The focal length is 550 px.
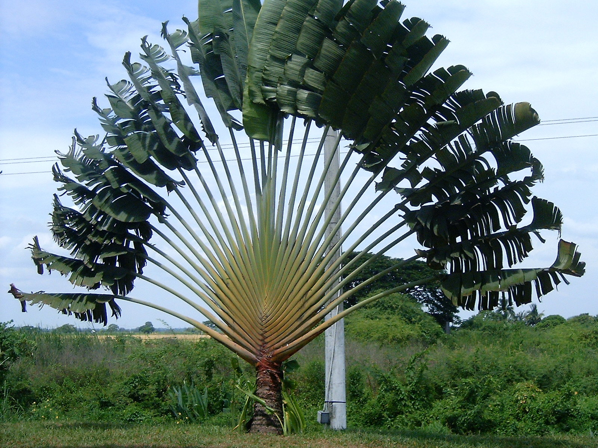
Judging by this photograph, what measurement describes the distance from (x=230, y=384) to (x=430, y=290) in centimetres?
1600

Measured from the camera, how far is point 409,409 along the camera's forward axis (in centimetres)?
1181

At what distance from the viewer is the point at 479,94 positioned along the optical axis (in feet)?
22.6

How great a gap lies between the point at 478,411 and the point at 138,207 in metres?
7.84

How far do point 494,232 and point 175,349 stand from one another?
29.7 feet

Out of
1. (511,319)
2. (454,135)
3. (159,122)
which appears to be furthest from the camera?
(511,319)

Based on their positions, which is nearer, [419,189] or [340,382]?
[419,189]

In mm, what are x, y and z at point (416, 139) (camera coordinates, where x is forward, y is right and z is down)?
(7188, 1528, -1105)

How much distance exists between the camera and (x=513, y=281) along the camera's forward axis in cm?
666

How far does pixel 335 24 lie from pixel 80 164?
439 centimetres

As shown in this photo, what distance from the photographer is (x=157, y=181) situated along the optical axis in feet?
27.3

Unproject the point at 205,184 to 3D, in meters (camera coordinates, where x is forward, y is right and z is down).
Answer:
(7.96, -1.35, -0.57)

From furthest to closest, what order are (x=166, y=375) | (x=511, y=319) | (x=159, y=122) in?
(x=511, y=319)
(x=166, y=375)
(x=159, y=122)

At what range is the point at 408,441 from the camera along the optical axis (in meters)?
7.18

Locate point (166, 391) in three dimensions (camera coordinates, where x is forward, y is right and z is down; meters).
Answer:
(12.55, -3.00, 3.81)

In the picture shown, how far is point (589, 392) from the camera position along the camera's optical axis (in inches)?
474

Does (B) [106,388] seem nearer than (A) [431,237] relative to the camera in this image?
No

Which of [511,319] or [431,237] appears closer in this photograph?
[431,237]

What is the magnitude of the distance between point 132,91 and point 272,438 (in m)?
5.52

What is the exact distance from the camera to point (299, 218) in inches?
292

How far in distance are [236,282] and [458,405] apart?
6.64m

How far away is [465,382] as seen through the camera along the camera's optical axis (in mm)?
11688

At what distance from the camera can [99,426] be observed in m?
8.92
